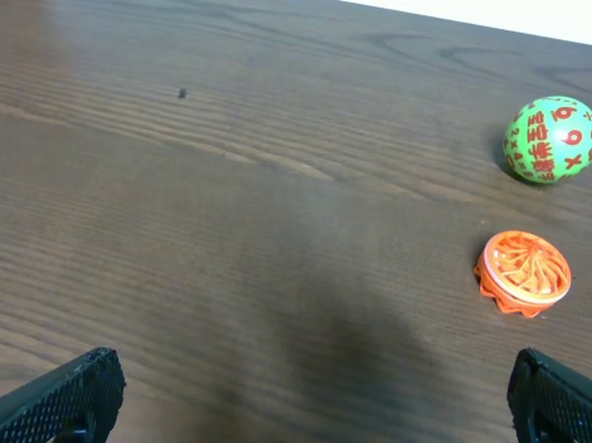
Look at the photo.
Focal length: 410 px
Suppose a robot drags the green ball a little to the right. Relative to the image, is that toward the centre or away from the centre?
Answer: away from the centre
Measuring sideways from the orange disc toy, which edge of the frame, right or left, could a ruler reach in the shortest distance?
Answer: right
Moving the orange disc toy away from the photo's centre by pulling: which side is the puller on, right or left?
Answer: right
